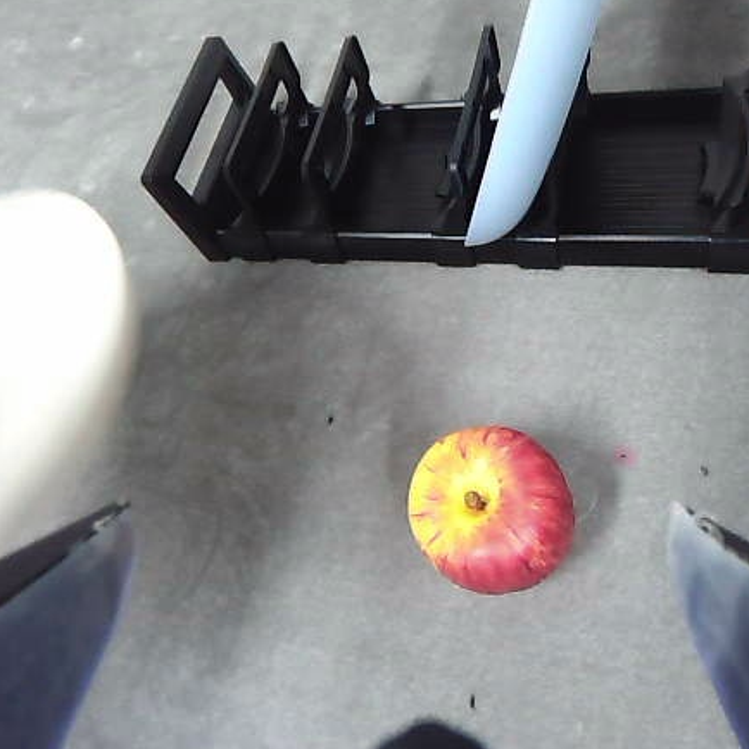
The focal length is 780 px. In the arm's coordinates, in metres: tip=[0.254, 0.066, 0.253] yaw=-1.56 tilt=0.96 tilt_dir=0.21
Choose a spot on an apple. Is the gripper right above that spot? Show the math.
Apple: at (492, 508)
Going straight down, the gripper lands at: (563, 727)
Error right in the image: about -0.015 m
Error up in the image: about 0.075 m
Image right, in the arm's axes = (cos(yaw), sin(yaw)) = (cos(-1.56), sin(-1.56)) = (0.011, -1.000)
Image up, in the arm's axes = (-sin(yaw), cos(yaw)) = (1.000, 0.011)
Move = error right * image right + error up * image up = -0.015 * (0.011, -1.000) + 0.075 * (1.000, 0.011) = (0.075, 0.016) m
Target = tip + move = (0.254, 0.066) + (0.075, 0.016) = (0.329, 0.082) m
Length of the move = sqrt(0.075^2 + 0.016^2) = 0.077 m
Lined up (within 0.02 m)? 0.077 >= 0.02, so no
